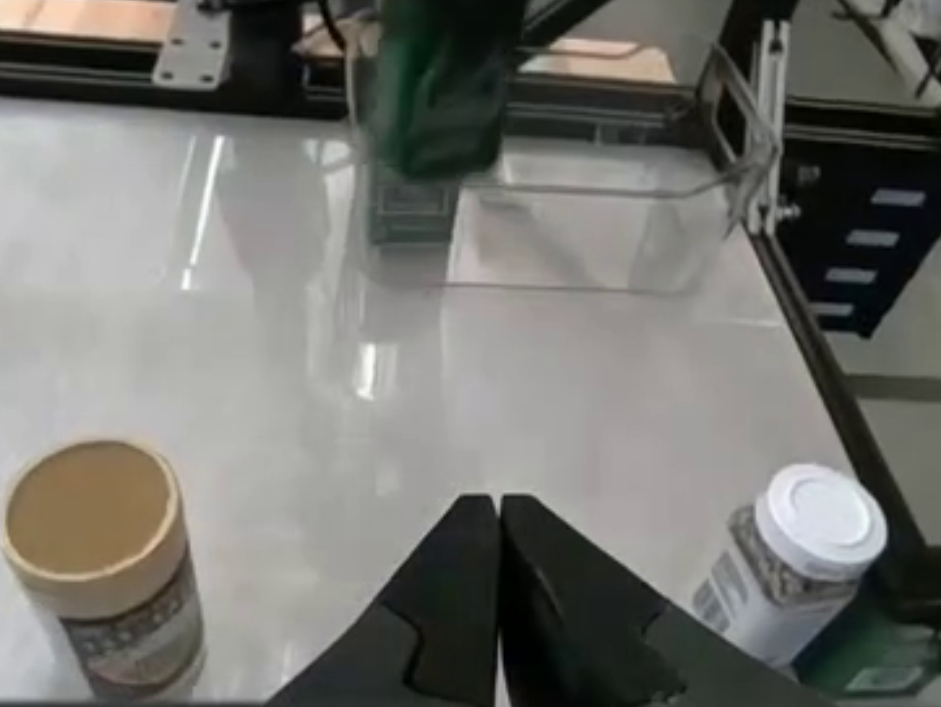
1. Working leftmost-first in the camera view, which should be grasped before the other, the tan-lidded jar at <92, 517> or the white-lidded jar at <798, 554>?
the tan-lidded jar
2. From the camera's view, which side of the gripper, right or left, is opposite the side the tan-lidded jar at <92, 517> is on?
right
